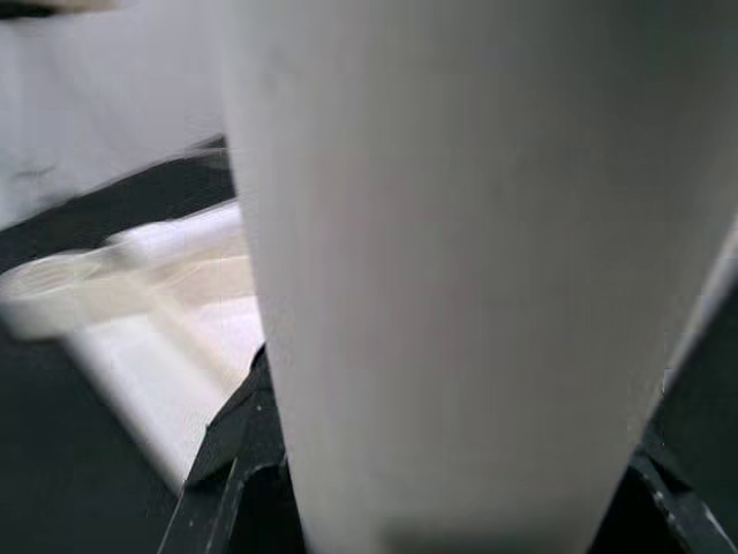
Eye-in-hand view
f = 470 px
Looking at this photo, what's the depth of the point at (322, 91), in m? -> 0.046 meters.
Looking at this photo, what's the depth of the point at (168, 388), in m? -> 0.250 meters.
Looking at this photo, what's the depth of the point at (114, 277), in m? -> 0.304 meters.
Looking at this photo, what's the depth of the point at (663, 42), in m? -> 0.043 meters.
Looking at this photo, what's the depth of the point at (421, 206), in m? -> 0.048 meters.
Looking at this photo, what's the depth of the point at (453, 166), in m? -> 0.046 meters.
